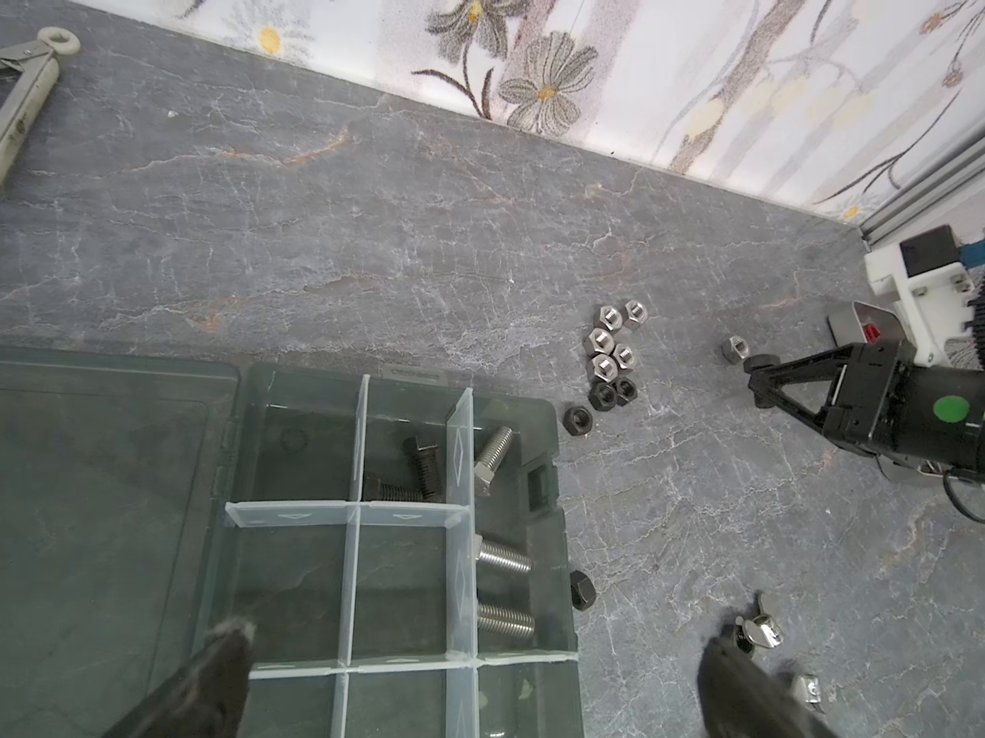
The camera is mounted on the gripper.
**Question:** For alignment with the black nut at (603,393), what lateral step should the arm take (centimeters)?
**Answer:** right 11.7

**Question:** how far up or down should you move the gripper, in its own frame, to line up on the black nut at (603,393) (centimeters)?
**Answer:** down 8.4

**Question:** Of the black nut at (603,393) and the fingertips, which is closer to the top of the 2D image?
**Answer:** the black nut at (603,393)

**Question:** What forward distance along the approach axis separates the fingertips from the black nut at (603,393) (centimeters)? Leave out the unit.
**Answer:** 28.7

